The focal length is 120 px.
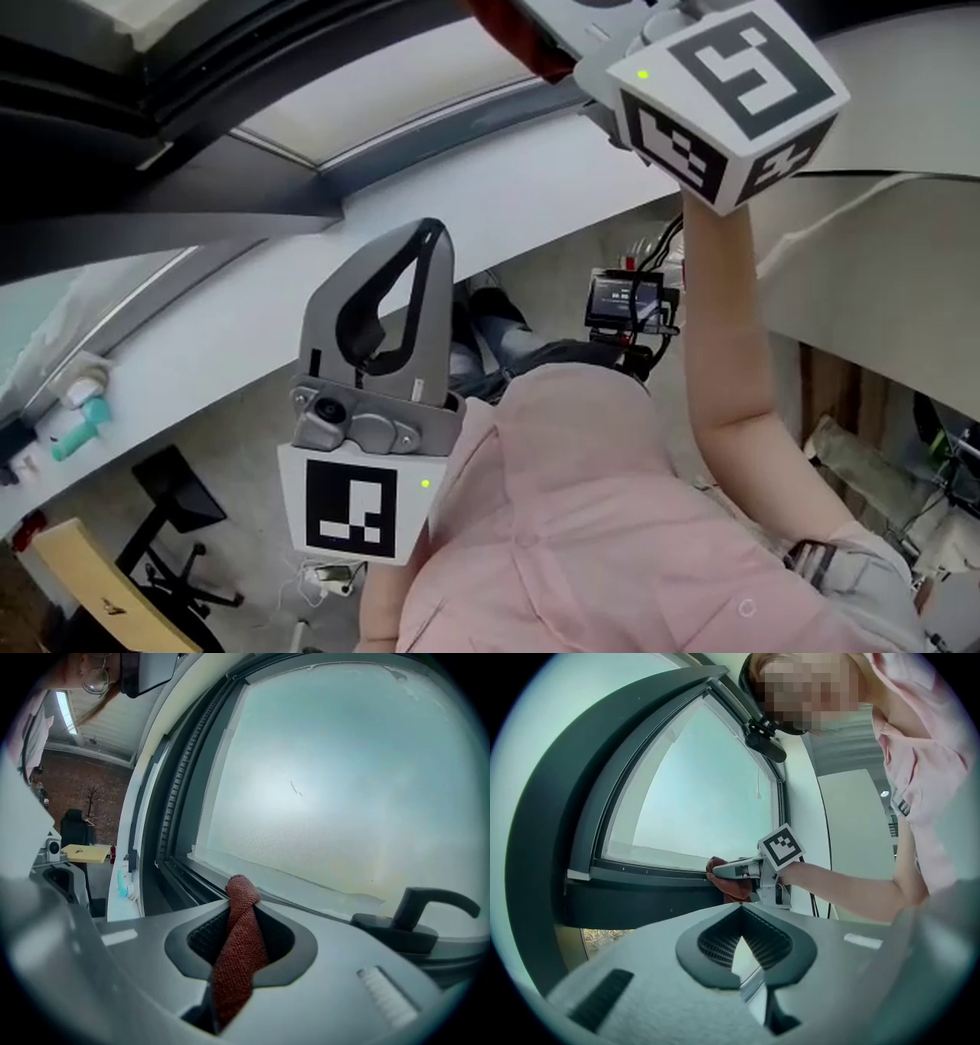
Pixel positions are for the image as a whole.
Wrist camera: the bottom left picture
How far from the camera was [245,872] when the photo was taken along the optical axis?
0.192m

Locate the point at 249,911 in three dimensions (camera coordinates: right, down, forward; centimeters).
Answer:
(0.3, 5.5, 8.8)

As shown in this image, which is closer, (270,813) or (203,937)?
(203,937)

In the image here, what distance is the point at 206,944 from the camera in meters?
0.063

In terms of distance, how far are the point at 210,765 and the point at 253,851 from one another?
26.3 cm

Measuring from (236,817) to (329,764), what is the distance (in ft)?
0.565

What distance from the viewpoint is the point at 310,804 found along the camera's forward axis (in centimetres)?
13.8

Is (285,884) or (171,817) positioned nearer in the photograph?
(285,884)

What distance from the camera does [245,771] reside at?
0.692 ft

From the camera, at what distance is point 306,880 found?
0.133m

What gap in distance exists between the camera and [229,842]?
220 millimetres

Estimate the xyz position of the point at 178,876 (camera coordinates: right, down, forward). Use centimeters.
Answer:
(-12.0, 5.6, 18.9)

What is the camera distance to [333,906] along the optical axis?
0.109 m

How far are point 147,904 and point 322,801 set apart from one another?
44.9 cm

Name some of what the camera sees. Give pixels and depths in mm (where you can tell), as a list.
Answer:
- black window handle (417, 916)
- cloth (240, 948): 70 mm

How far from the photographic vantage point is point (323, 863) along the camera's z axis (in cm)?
12.4

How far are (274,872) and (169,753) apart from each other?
1.227 ft

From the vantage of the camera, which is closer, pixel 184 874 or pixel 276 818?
pixel 276 818
